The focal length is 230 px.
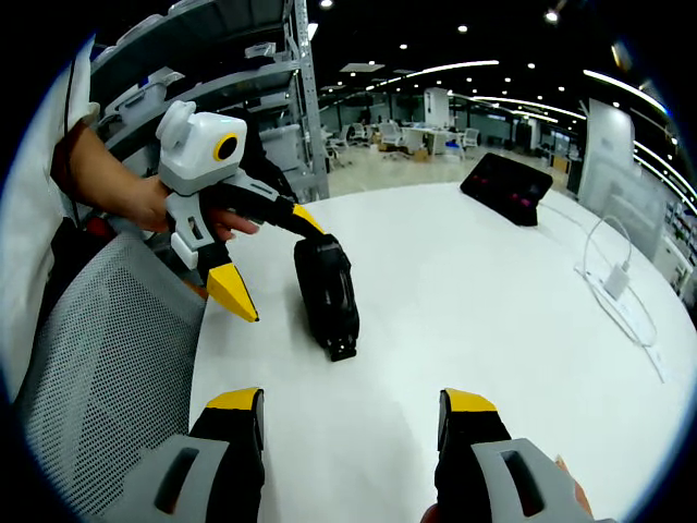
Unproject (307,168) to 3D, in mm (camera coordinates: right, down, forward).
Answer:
(-229, -565, 1093)

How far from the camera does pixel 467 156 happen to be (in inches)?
145.75

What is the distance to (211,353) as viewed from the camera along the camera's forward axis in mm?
207

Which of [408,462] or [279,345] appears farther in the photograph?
[279,345]

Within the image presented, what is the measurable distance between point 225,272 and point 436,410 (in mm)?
189

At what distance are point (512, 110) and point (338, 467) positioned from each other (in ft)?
21.989

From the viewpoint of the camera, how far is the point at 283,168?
1.066m

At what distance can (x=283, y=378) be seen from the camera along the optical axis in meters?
0.185

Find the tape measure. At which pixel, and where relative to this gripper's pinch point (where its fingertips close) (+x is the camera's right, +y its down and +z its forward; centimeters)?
(328, 288), offset (-2.3, -5.2, 6.4)

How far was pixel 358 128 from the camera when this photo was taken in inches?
180.79

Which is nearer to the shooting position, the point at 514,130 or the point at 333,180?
the point at 333,180

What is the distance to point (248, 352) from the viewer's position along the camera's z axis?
20.9 centimetres

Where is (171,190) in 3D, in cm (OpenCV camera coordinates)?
(-16.5, -7.9, 15.2)

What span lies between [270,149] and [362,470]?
1209 millimetres

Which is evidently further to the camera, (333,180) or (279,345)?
(333,180)

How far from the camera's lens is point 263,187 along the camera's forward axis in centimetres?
22.9

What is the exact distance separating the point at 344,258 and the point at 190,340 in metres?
0.233

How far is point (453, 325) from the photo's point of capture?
0.215 meters
